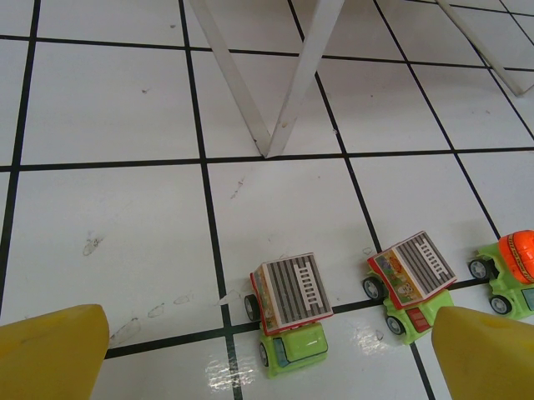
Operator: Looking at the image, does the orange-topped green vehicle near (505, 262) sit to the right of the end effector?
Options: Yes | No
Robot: Yes
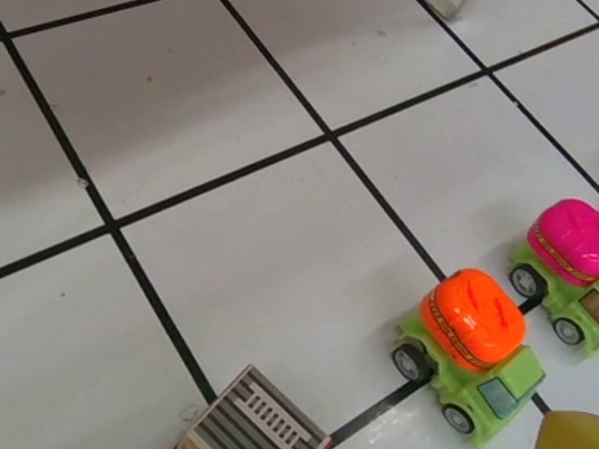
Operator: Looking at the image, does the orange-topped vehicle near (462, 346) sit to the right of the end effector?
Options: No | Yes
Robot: Yes
